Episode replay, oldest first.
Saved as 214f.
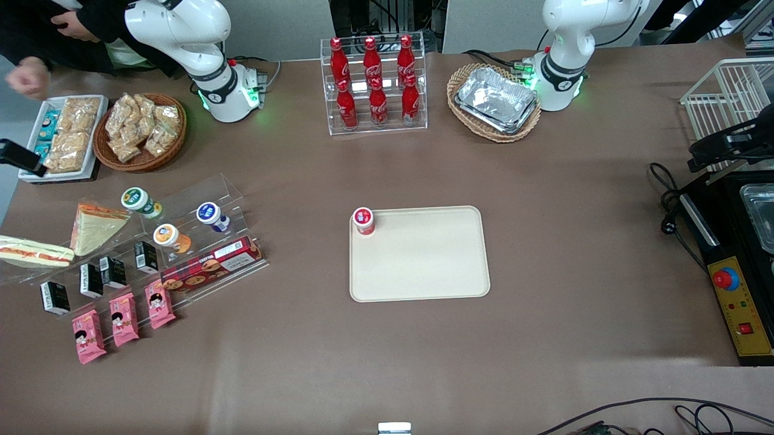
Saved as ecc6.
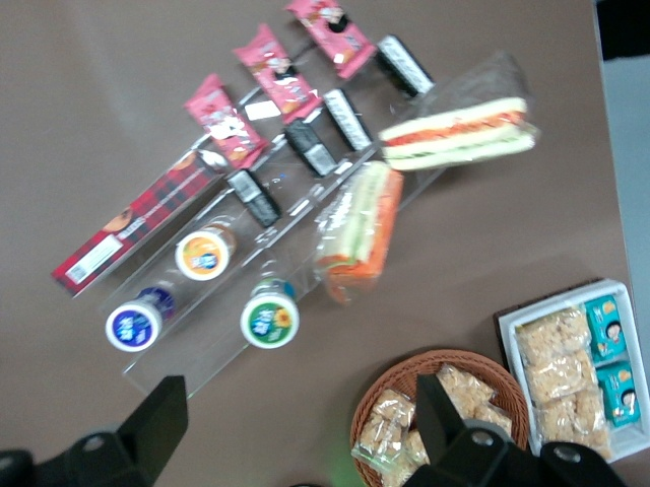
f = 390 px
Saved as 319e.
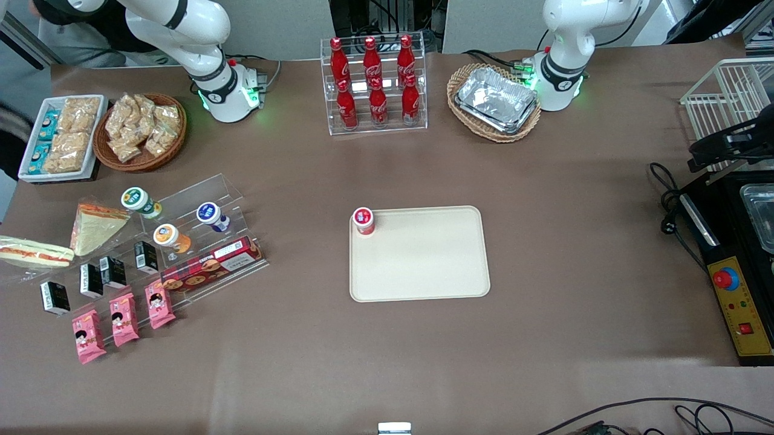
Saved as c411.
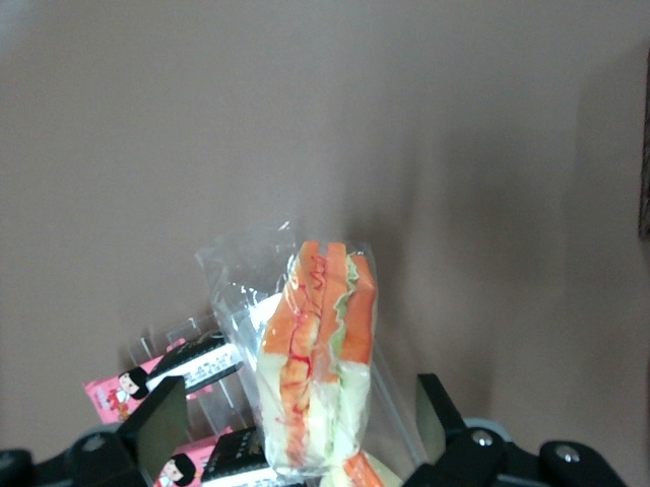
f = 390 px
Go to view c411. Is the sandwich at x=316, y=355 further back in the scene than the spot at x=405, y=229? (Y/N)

N

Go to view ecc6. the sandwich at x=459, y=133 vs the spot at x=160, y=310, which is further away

Comparing how far the sandwich at x=459, y=133 and the spot at x=160, y=310 are from the camera, the farther is the spot at x=160, y=310.

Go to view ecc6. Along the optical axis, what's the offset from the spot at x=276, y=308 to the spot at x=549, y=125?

The front-to-back separation from the spot at x=276, y=308 back to the spot at x=549, y=125 is 228 millimeters.

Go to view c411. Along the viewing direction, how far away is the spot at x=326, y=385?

The camera sees the spot at x=326, y=385 at a depth of 167 millimeters.

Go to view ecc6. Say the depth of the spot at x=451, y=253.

The spot at x=451, y=253 lies at roughly 630 millimeters from the camera.

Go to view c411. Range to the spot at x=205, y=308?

By my estimate, the spot at x=205, y=308 is 424 millimeters from the camera.

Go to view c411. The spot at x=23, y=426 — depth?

The distance from the camera to the spot at x=23, y=426 is 451 millimeters.

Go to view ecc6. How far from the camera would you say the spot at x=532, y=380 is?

The camera depth at the spot at x=532, y=380 is 616 millimeters.

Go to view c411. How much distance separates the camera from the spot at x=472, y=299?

From where the picture was taken, the spot at x=472, y=299 is about 402 millimeters away.

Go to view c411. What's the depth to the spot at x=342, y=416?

Measured from the camera, the spot at x=342, y=416 is 182 millimeters away.

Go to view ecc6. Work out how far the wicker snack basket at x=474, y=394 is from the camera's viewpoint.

The wicker snack basket at x=474, y=394 sits 631 millimeters from the camera.

